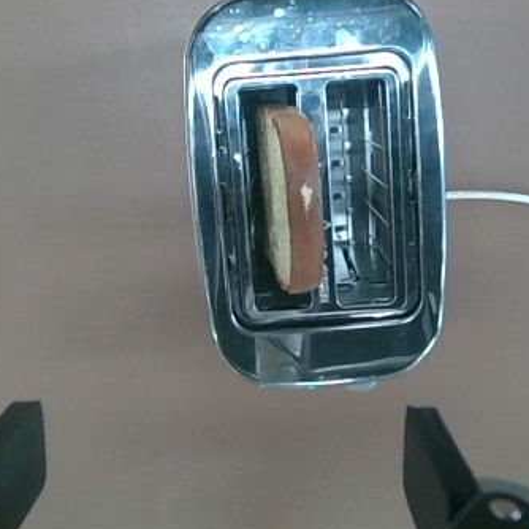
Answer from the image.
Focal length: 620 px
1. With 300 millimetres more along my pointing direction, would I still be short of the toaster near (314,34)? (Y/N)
N.
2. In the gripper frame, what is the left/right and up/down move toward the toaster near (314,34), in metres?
right by 0.038 and up by 0.132
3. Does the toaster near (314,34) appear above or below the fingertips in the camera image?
Above.
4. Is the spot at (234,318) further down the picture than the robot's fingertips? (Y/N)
N.
